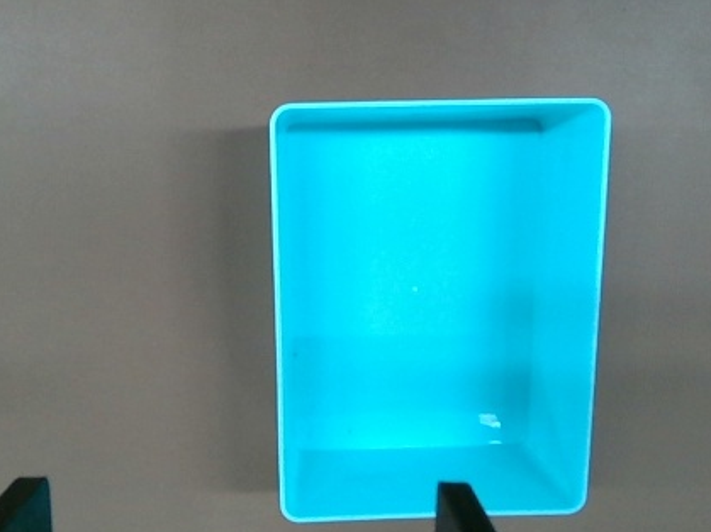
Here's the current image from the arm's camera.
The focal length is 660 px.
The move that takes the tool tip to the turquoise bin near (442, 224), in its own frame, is one hundred forty millimetres to the right, forty-one millimetres up and three hundred ninety-five millimetres forward.
